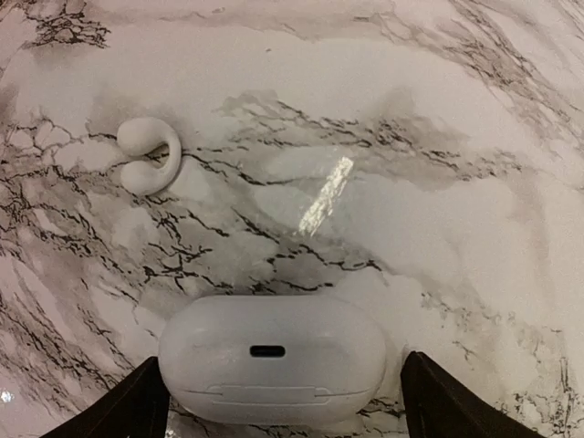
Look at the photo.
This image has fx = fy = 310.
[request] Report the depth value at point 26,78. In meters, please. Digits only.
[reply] 0.116
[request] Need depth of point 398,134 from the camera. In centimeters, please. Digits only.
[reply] 10.7
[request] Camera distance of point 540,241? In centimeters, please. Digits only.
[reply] 10.0
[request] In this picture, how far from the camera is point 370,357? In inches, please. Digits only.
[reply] 3.0
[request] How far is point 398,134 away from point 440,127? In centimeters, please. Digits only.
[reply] 1.9
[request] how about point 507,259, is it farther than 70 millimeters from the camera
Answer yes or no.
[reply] yes
